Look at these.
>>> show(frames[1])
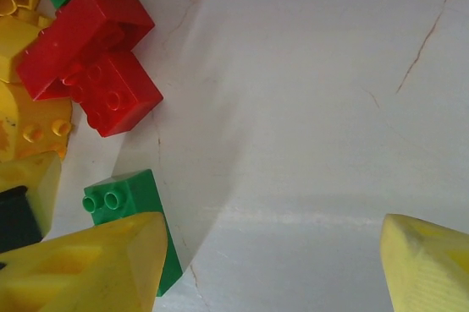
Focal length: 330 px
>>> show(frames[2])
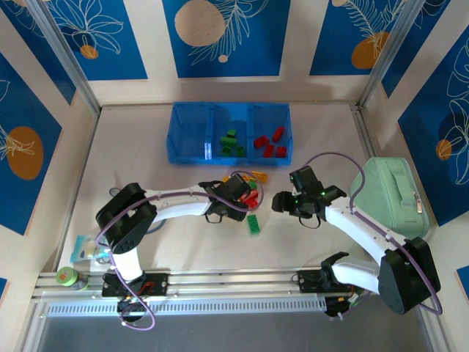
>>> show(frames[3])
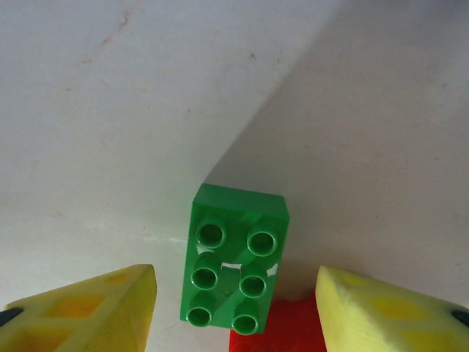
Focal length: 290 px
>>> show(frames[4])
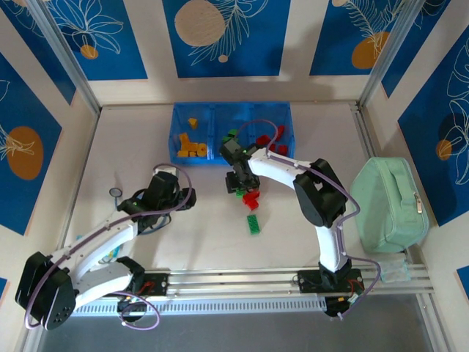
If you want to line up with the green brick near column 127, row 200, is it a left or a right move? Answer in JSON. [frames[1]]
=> {"value": "left"}
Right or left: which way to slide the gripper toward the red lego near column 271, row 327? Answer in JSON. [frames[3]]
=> {"value": "right"}
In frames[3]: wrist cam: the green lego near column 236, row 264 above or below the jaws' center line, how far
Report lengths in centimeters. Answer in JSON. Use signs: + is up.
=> {"up_cm": 0.3}
